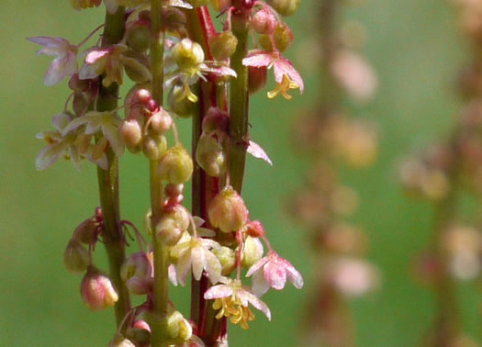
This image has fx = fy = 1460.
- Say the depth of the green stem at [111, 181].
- 7.4 cm
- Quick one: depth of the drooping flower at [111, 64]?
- 7.0 cm
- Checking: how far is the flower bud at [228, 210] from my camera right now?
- 7.1 cm
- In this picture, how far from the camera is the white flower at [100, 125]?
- 7.0 cm
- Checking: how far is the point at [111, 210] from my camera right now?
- 7.5 cm
